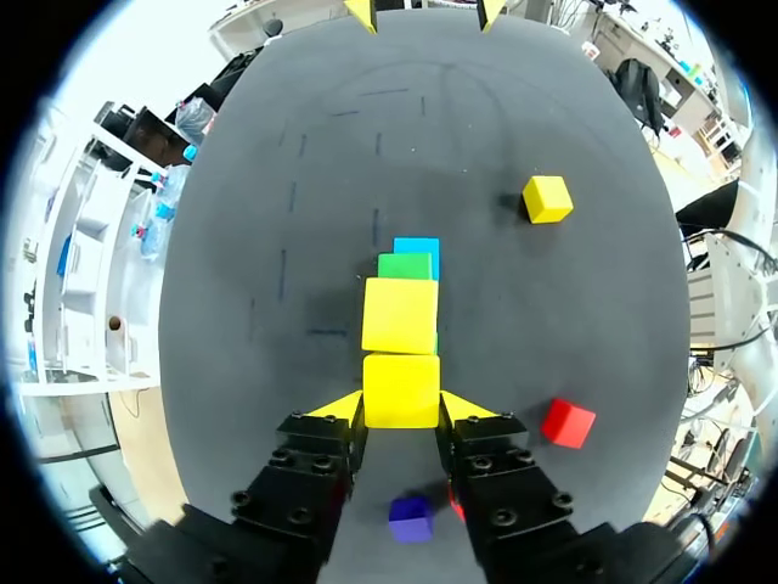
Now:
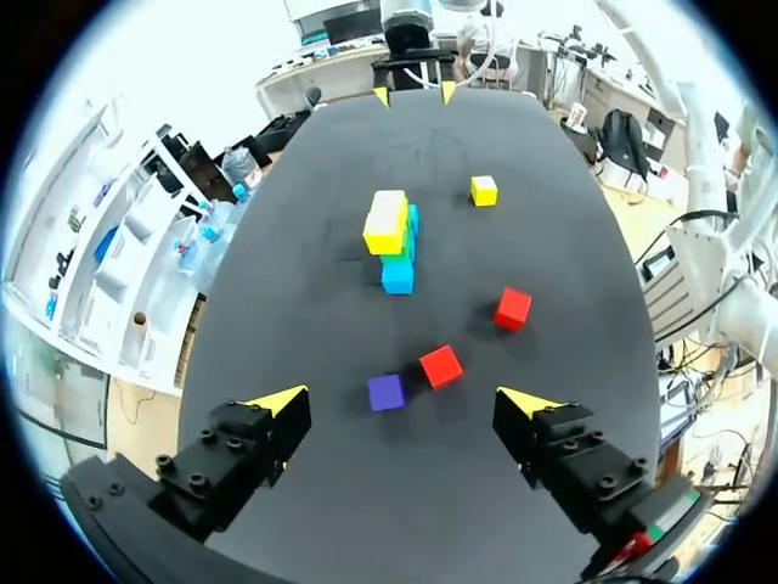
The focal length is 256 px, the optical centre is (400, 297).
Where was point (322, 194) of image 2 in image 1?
[268, 187]
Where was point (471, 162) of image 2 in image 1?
[511, 124]
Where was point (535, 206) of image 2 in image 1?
[608, 225]
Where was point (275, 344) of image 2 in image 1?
[255, 447]
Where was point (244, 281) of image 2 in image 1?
[190, 346]
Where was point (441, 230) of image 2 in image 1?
[478, 274]
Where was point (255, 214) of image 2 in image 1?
[184, 226]
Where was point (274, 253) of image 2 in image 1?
[214, 304]
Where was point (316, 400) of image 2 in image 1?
hidden
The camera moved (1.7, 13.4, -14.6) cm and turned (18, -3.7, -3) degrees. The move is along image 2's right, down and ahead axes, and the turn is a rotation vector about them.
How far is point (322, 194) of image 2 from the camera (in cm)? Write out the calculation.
In image 1: (268, 187)
Lens distortion: too large to triangulate
Depth by eye ~ 40.5 cm
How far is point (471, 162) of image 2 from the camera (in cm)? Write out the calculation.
In image 1: (511, 124)
Lens distortion: too large to triangulate
Depth by eye ~ 38.6 cm
